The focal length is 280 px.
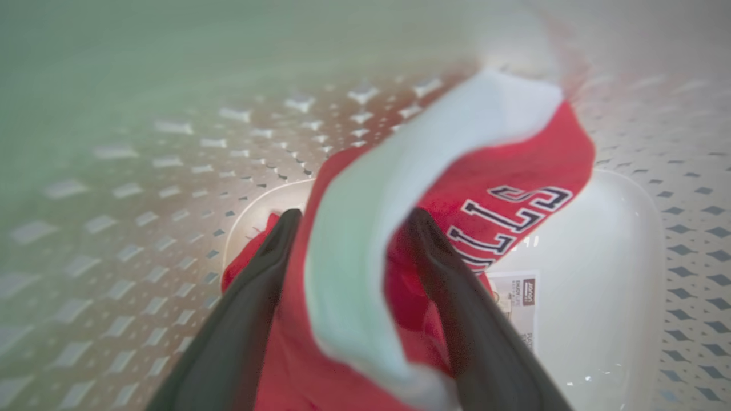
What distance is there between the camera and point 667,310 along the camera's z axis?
0.148 metres

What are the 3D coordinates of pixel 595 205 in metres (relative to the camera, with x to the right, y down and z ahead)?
(0.135, 0.004, 0.159)

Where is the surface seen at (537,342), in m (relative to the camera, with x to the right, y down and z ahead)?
(0.106, 0.090, 0.169)

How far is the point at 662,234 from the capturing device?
0.472 ft

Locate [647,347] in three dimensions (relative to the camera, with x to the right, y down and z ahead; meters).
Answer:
(0.169, 0.090, 0.157)

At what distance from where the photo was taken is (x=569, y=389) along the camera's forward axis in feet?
0.563

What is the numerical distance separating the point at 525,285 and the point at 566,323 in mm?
36

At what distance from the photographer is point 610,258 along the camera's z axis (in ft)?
0.532

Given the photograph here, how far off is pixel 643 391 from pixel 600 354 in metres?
0.030

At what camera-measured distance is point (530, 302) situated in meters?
0.169

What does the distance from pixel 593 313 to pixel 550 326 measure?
2.7cm

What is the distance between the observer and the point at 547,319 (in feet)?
0.553

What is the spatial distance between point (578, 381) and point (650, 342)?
0.048 m

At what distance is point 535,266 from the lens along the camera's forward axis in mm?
167

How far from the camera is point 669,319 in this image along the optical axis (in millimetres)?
148

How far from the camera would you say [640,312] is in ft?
0.521
